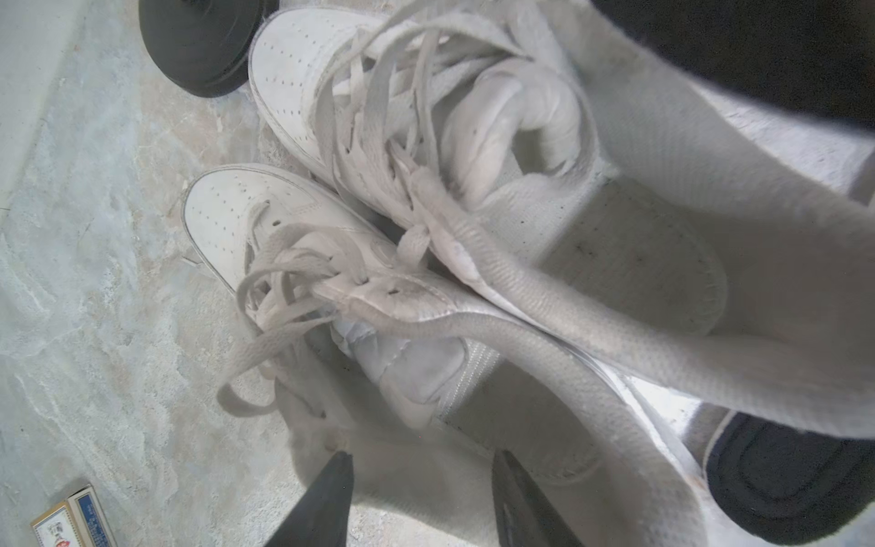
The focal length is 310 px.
How far to go forward till I'm level with the black insole located at (x=776, y=502)?
0.029 m ahead.
Shift the hand to face the black insole located at (x=776, y=502): how much over and up or down?
The offset is 0.177 m to the right and 0.071 m down.
